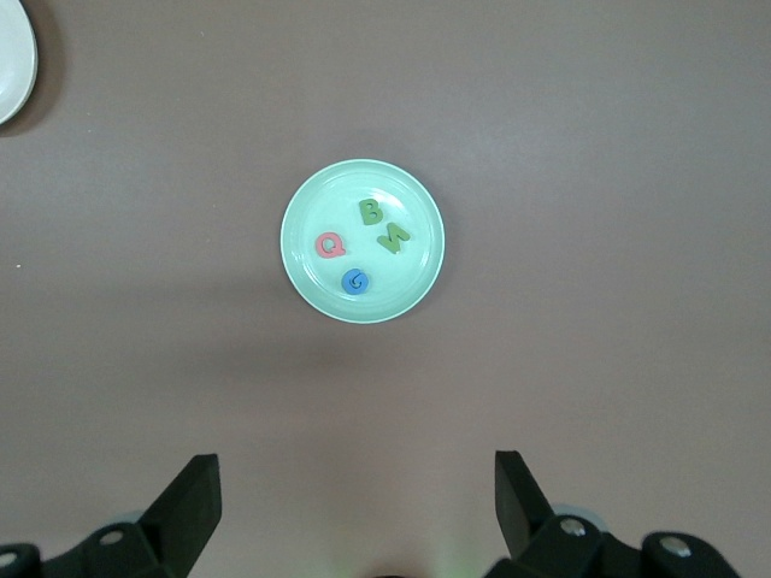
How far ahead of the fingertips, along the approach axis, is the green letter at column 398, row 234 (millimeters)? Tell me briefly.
About 425 millimeters, forward only.
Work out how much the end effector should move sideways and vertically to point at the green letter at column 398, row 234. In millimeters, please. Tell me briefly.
About 27 millimeters right and 81 millimeters up.
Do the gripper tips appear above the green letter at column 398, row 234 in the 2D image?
No.
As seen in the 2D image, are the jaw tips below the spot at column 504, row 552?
No.
